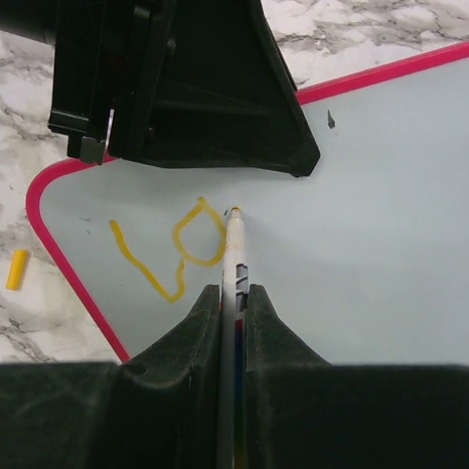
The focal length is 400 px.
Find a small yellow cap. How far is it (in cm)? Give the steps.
Location: (20, 257)
Endpoints: (12, 288), (22, 250)
Size in pixels = sqrt((22 - 12)**2 + (288 - 250)**2) = 39 px
True size ~ 4.1 cm
Distance = focal length * true size / size in pixels = 400 * 4.1 / 39 = 42.1 cm
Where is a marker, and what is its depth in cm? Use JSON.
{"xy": [229, 455], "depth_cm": 9.3}
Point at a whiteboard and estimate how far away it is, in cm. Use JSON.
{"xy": [423, 247], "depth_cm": 20.6}
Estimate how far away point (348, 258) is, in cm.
20.6
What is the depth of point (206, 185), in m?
0.179
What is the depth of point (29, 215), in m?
0.179
